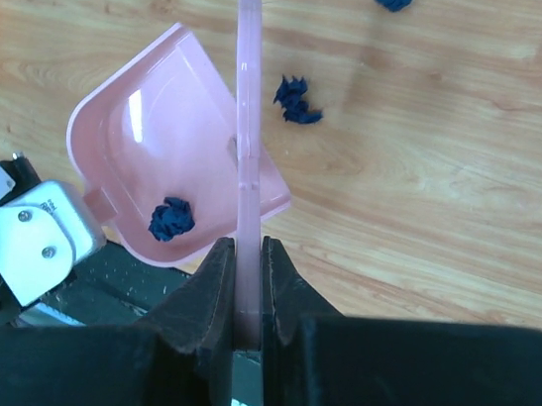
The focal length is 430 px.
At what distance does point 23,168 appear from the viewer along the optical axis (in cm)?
19.5

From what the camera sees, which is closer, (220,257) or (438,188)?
(220,257)

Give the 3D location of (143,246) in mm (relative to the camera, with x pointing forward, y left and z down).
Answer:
(324, 99, 33)

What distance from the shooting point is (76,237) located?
7.69 inches

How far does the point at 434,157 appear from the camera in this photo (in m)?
0.38

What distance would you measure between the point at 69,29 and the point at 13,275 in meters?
0.39

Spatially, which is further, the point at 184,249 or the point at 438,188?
the point at 438,188

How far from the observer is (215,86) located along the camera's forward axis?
0.28 meters

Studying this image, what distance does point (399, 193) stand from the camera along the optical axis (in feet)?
1.30

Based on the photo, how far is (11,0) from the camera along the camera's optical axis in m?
0.49

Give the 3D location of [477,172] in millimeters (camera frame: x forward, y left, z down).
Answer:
(374, -176, -26)

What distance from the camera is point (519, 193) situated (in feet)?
1.20

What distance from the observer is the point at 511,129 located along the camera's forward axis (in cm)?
36.1

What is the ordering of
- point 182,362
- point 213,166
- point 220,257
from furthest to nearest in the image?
point 213,166, point 220,257, point 182,362

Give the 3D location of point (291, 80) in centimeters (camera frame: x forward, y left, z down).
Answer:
(40.8, -1.9, -11.8)

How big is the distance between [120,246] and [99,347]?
49.6 centimetres

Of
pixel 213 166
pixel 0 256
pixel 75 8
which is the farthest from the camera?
pixel 75 8

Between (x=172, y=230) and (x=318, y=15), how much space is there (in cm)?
23.8

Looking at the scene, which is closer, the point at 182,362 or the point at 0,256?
the point at 182,362

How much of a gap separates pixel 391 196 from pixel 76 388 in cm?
38.8

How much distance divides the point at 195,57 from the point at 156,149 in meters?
0.07

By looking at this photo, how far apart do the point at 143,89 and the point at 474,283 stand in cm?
32.5

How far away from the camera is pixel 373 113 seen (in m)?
0.39
